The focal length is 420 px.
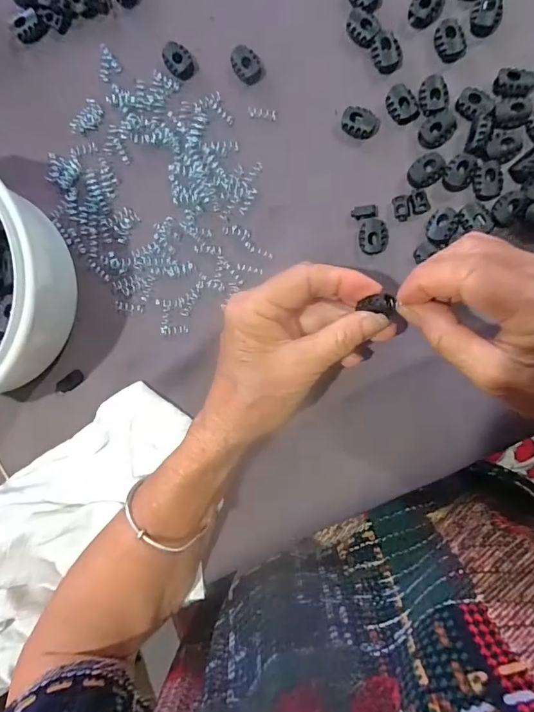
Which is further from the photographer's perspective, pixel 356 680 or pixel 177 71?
pixel 177 71

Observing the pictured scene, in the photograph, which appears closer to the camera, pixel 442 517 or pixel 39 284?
pixel 39 284

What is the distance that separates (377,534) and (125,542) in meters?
0.168

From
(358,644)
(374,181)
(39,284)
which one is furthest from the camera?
(374,181)

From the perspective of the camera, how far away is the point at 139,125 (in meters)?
0.287

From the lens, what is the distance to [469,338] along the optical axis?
20.7 centimetres

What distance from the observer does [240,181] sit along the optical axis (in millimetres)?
283

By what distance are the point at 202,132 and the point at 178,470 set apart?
0.726 feet

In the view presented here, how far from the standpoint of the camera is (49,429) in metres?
0.320

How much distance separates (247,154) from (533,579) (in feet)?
1.003

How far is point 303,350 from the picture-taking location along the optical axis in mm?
231

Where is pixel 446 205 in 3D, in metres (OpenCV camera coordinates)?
(0.116, -0.098, 0.271)

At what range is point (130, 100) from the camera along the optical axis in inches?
11.30

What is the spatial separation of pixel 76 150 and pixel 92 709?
1.122ft

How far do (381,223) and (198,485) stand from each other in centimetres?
20.0

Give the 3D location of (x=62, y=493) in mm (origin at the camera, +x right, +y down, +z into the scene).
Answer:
(-147, 99, 302)

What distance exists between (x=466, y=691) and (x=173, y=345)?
0.792 ft

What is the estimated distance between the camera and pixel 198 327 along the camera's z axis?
293 mm

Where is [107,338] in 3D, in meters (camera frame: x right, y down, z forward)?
(-0.116, -0.013, 0.304)

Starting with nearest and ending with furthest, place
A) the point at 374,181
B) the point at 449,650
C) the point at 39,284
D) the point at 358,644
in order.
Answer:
the point at 449,650 < the point at 358,644 < the point at 39,284 < the point at 374,181

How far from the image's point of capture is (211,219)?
288 mm

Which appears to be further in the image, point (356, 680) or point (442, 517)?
point (442, 517)

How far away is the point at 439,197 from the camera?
0.897ft
